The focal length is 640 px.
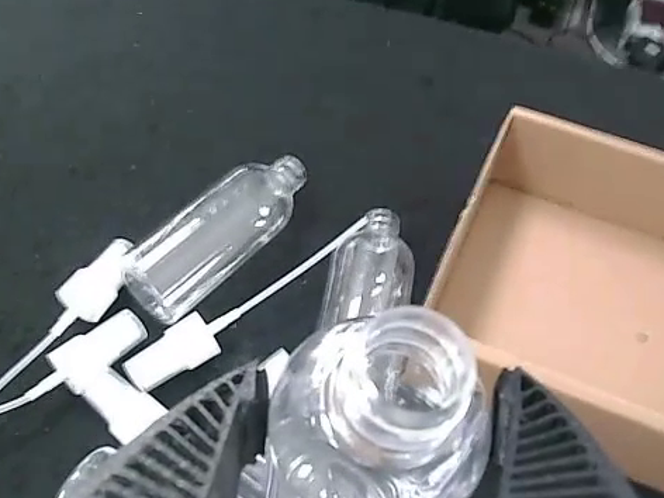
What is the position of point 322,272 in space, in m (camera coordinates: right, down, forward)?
(-0.005, 0.012, 0.334)

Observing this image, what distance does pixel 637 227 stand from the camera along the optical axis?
35.2 centimetres

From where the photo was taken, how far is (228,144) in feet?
1.251

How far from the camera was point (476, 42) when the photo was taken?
43.8cm

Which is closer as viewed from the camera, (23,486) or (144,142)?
(23,486)

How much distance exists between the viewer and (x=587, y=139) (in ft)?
1.067

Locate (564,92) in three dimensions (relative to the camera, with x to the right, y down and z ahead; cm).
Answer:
(14.7, -9.9, 41.3)

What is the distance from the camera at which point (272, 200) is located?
0.338 metres

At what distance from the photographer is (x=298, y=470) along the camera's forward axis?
0.124m

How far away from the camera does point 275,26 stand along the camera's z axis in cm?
44.3

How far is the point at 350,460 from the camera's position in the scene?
0.119 metres

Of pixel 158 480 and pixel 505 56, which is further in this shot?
pixel 505 56

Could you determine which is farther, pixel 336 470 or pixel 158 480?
pixel 336 470

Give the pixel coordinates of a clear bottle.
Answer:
(386, 411)

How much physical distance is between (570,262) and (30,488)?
0.282 meters

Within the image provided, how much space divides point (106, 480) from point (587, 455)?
0.074 m

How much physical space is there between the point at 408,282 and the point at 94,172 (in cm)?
19.2

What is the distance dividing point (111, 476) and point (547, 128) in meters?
0.292
